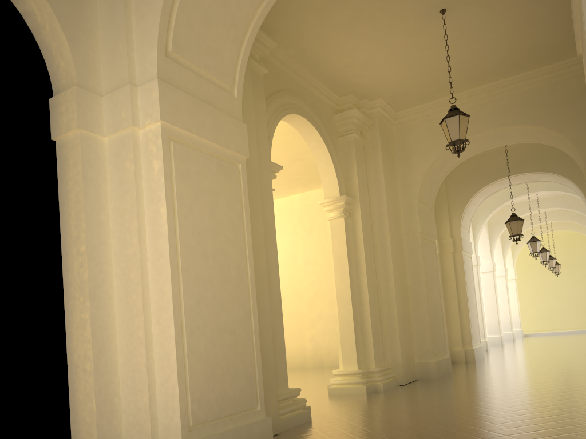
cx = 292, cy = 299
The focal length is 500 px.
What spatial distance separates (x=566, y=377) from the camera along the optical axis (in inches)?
409

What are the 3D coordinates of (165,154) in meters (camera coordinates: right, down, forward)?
(-1.26, -1.44, 4.97)

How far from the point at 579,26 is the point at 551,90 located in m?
8.01

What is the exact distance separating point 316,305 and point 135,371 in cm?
1408

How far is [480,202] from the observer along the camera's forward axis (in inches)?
667

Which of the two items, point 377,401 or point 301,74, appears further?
point 301,74

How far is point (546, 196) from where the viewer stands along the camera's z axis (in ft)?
74.4

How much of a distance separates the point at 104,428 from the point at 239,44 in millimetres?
4585

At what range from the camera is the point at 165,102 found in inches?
196

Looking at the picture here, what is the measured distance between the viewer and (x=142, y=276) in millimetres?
4938

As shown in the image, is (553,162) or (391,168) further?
(553,162)

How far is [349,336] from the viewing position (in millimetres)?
10839

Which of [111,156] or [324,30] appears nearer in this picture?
[111,156]

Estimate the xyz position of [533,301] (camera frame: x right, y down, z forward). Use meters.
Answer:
(16.83, 0.15, 35.04)

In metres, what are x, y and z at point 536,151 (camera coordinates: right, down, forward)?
(7.28, -4.44, 14.99)

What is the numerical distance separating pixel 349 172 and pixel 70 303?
774cm

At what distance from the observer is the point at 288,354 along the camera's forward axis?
63.6ft

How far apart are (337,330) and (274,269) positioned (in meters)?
3.92

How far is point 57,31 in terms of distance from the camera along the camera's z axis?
4.95 meters

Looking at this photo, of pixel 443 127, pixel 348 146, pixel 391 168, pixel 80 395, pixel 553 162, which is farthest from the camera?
pixel 553 162

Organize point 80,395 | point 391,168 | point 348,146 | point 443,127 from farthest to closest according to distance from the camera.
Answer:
point 391,168 > point 348,146 > point 443,127 > point 80,395

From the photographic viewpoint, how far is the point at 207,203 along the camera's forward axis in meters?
5.44

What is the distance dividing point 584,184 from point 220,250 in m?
13.0
